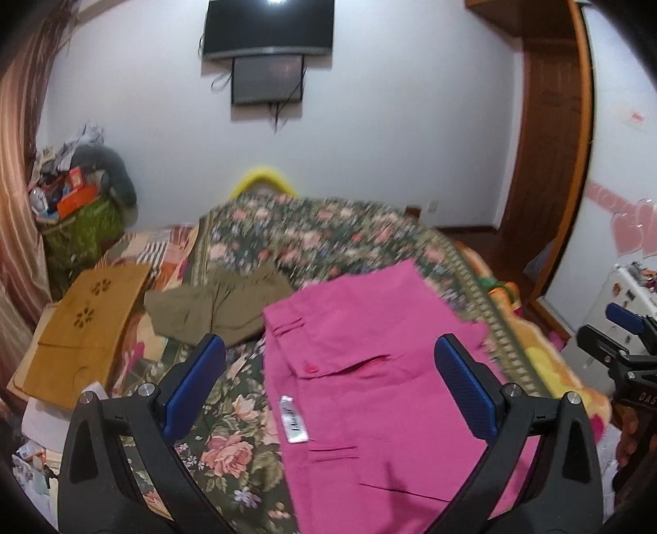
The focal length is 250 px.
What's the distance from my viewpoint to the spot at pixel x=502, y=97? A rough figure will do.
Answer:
5 ft
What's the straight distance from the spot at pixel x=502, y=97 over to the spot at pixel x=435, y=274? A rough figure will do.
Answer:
7 ft
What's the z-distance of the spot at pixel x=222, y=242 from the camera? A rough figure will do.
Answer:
2 ft
